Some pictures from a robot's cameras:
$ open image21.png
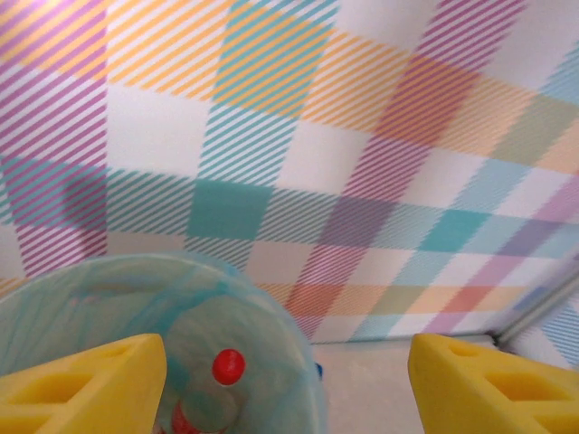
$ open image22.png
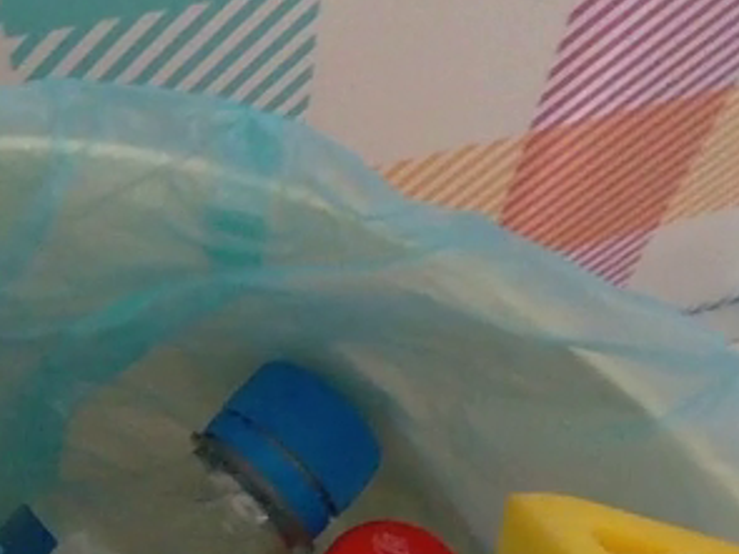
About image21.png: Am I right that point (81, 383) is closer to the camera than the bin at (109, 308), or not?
Yes
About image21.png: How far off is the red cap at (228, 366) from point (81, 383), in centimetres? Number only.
28.5
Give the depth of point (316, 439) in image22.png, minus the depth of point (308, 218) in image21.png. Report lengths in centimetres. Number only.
-26.8
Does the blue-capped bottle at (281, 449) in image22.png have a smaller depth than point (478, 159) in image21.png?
Yes
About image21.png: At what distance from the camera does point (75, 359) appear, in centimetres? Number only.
7.5
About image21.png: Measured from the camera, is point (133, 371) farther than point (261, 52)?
No
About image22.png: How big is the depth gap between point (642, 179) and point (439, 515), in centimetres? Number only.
22.6
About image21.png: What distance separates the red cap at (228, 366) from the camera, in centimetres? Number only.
33.3
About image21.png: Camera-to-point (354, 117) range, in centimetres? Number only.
36.7
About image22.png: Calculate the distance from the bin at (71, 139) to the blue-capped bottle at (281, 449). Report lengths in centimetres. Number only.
6.8
